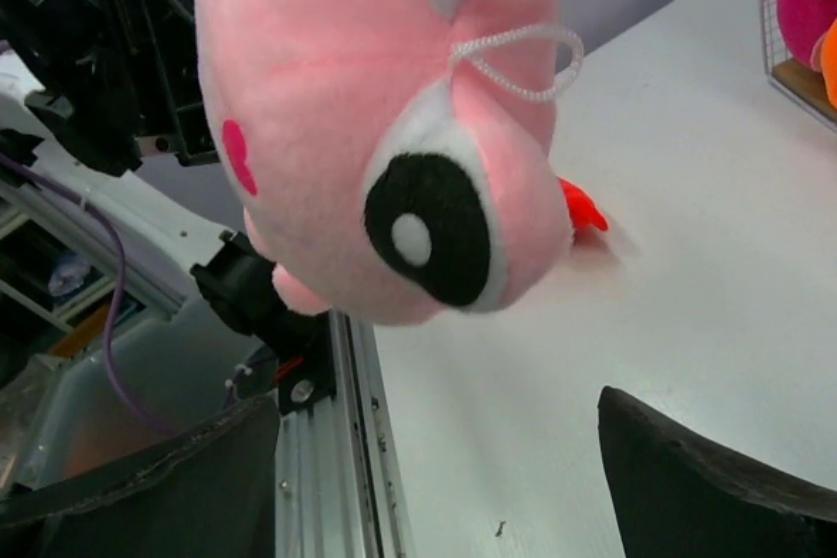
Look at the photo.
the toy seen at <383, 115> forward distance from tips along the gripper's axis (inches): 0.7
